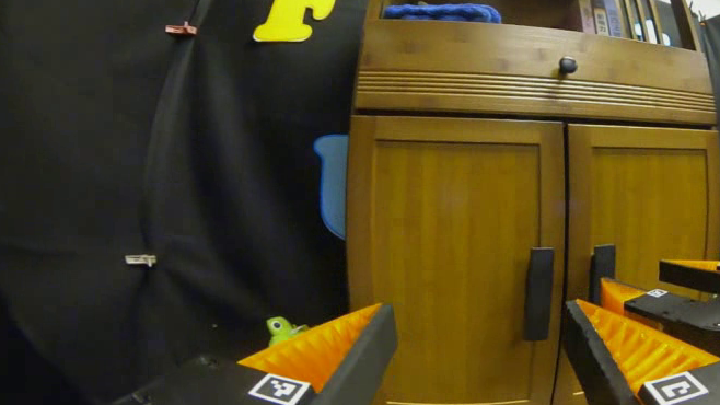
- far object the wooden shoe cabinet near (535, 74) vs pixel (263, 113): pixel (263, 113)
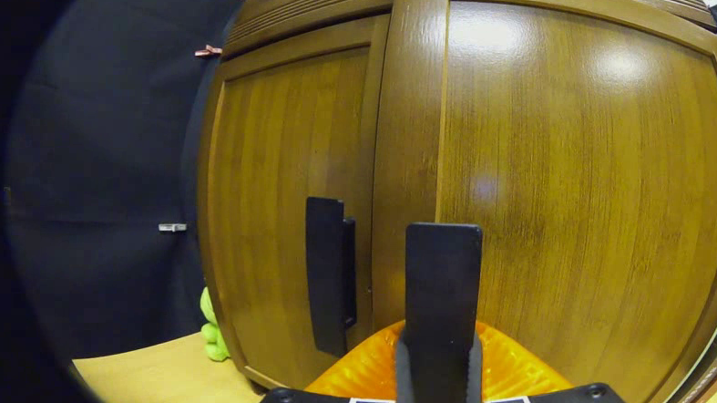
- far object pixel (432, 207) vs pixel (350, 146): pixel (350, 146)
